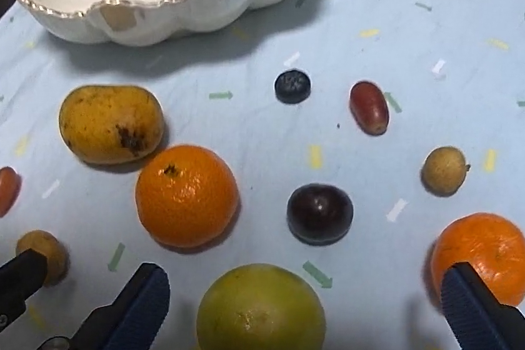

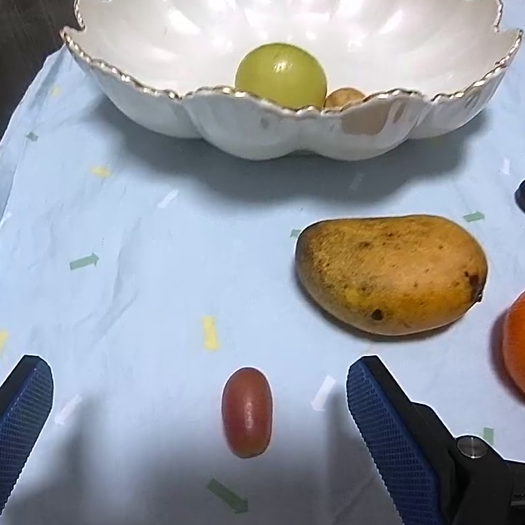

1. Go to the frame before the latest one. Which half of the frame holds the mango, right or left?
Left.
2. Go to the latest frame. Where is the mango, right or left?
Right.
